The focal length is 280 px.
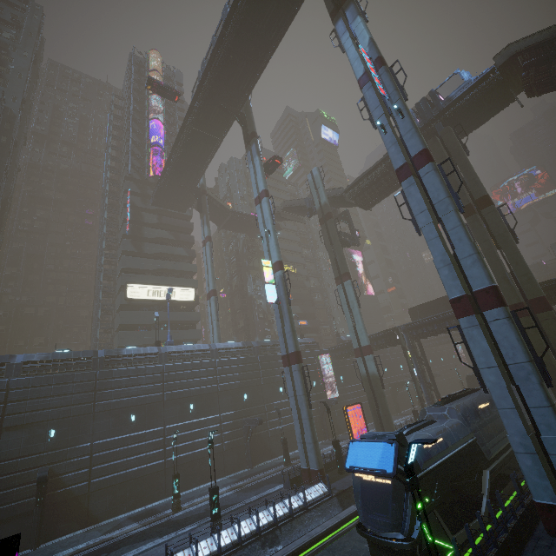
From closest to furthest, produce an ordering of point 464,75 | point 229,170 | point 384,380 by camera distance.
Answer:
point 464,75 → point 384,380 → point 229,170

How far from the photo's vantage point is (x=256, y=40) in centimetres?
2914

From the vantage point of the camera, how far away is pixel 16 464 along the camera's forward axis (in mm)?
21047

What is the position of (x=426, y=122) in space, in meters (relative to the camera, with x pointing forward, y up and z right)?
(28.81, 16.16, 15.44)

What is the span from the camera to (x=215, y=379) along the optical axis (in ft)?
106

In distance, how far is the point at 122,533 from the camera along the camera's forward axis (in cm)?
1942

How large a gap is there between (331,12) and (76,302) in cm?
6741

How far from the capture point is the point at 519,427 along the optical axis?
40.4 ft

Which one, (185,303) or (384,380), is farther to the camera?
(384,380)

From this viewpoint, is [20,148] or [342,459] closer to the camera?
[342,459]

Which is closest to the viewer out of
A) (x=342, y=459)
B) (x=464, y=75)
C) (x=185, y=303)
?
(x=342, y=459)

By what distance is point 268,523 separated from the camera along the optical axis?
53.7 ft

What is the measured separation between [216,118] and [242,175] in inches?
1227

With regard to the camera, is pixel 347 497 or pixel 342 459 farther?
pixel 342 459

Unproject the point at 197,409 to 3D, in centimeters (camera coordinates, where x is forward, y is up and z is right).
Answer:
(3019, -1429, -873)

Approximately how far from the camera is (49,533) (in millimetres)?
20797

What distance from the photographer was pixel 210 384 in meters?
31.9

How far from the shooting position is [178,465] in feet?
88.6

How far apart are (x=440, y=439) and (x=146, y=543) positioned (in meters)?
18.7

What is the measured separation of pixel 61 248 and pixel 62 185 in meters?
17.5

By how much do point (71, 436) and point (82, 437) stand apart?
0.78 metres

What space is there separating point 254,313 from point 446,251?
41.0m

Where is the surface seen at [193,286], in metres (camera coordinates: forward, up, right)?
(47.81, -1.42, -14.57)
